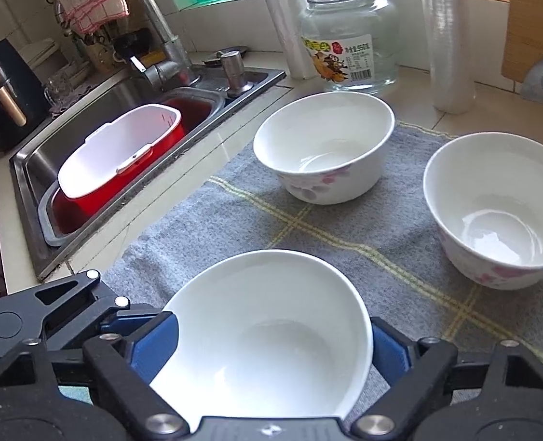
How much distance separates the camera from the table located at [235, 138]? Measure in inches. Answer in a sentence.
The table located at [235, 138] sits 16.1 in from the camera.
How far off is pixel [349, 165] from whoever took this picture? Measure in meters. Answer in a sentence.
Looking through the camera, pixel [349, 165] is about 0.231 m away.
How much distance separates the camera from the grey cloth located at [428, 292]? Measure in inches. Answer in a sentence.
From the lens, the grey cloth located at [428, 292] is about 8.2 in away.
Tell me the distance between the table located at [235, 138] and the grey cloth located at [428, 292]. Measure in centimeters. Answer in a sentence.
The grey cloth located at [428, 292] lies at a distance from the table located at [235, 138] of about 28.2 cm.
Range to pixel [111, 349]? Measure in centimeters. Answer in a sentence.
Pixel [111, 349] has a depth from the camera of 8.1 cm.
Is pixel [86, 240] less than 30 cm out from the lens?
no
